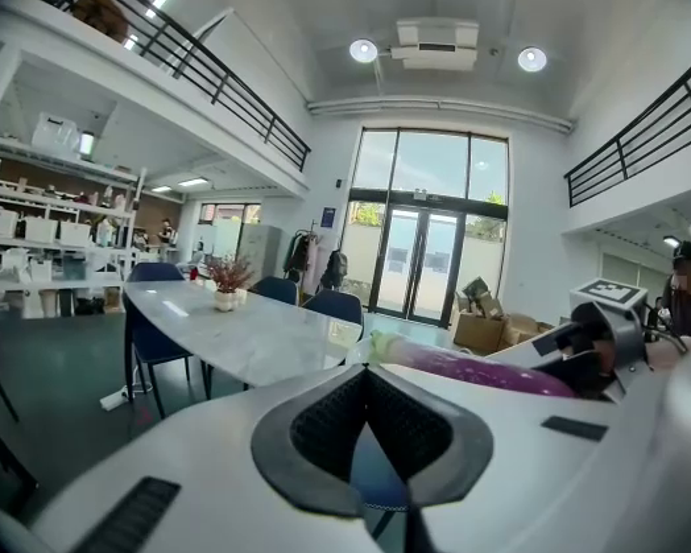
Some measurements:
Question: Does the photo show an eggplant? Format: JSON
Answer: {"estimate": true}

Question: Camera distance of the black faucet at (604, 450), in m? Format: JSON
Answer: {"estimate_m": null}

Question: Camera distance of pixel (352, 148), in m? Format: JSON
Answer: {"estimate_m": 4.20}

